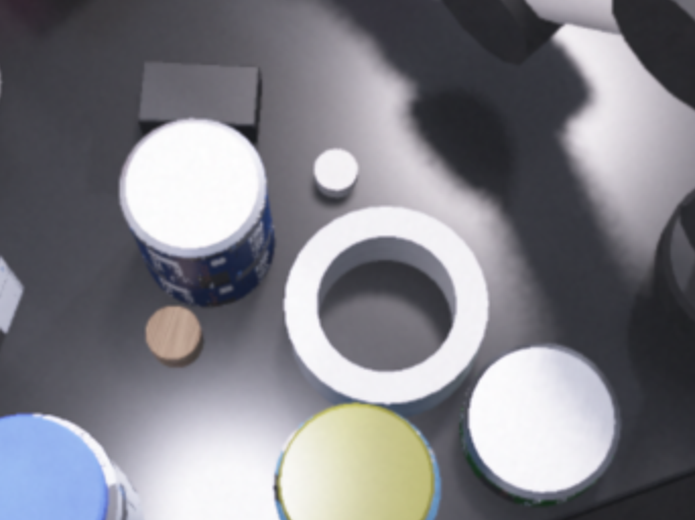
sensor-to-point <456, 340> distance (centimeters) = 89.8
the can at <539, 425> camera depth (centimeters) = 89.8
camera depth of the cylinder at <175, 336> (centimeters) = 92.5
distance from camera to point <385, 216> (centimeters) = 91.7
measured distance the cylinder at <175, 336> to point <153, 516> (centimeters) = 9.8
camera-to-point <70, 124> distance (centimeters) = 98.4
